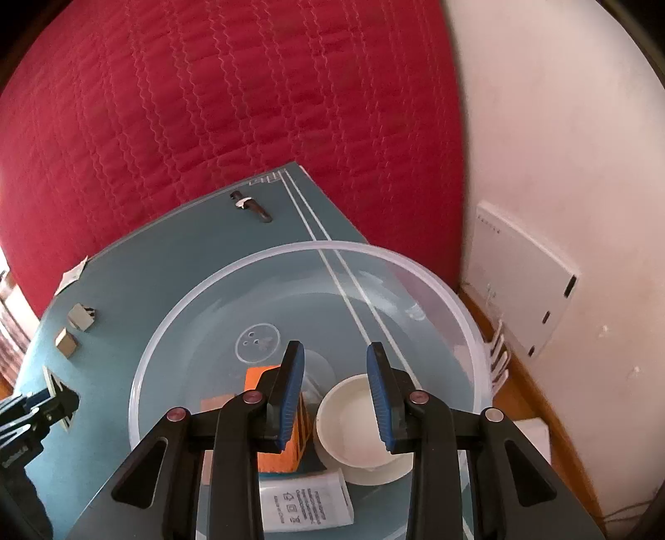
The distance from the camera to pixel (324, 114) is 0.501 m.
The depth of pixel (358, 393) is 0.126 m.
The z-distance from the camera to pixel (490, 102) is 0.456 m.
